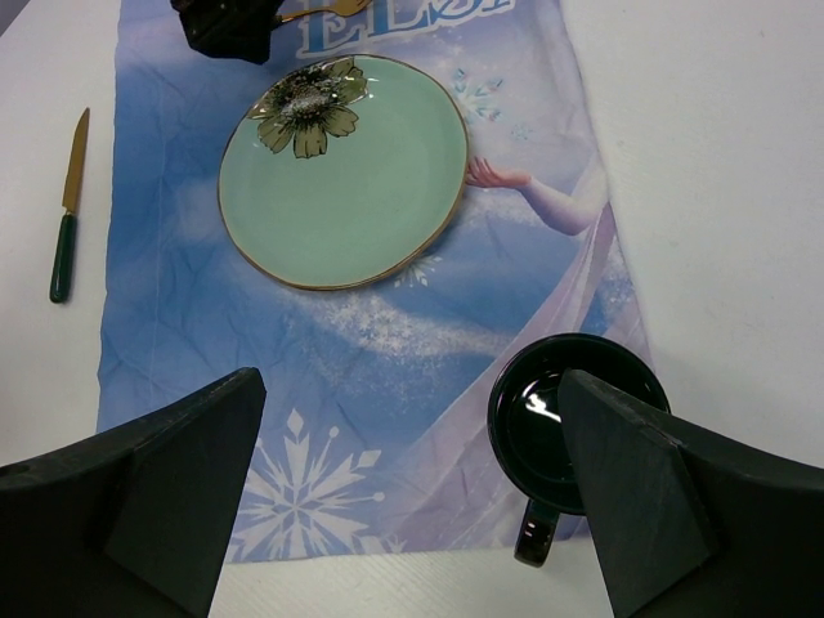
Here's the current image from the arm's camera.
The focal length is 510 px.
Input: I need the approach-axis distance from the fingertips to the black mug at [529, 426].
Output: 7.0 cm
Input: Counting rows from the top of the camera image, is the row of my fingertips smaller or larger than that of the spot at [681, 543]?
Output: smaller
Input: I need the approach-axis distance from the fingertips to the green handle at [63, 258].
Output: 23.4 cm
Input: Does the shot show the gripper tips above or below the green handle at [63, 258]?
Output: below
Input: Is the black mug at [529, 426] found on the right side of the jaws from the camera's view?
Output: yes
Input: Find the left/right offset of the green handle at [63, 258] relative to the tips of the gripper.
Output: left: 30.1 cm
